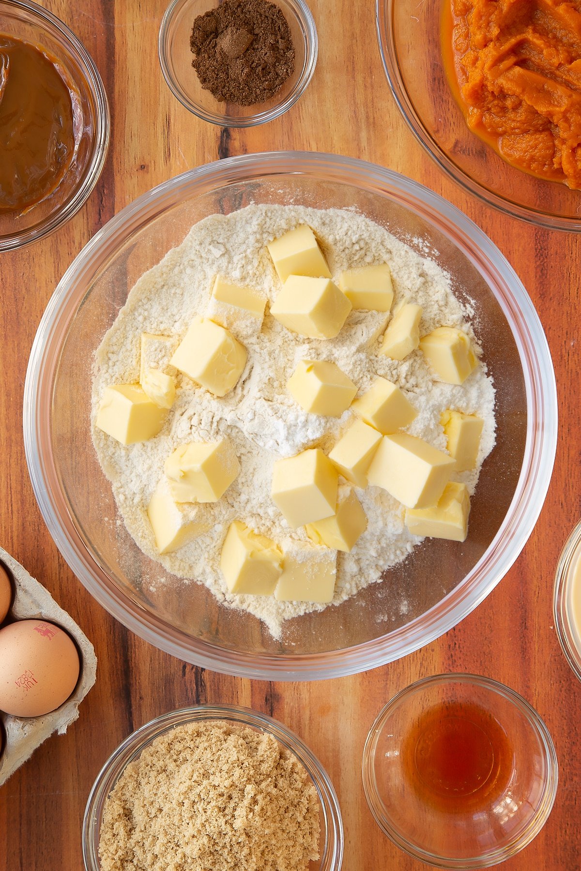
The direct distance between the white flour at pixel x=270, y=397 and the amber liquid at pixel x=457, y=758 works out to 20 cm.
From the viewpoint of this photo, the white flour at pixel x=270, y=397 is 35 cm away.
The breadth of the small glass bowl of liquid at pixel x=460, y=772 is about 9 cm.
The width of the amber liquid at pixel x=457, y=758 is 5 cm.
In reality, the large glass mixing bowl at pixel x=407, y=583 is 25 cm wide.
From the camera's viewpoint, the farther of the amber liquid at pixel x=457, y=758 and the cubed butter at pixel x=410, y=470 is the amber liquid.
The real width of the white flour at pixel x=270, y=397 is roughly 18 cm.
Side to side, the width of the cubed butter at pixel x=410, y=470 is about 3 cm.
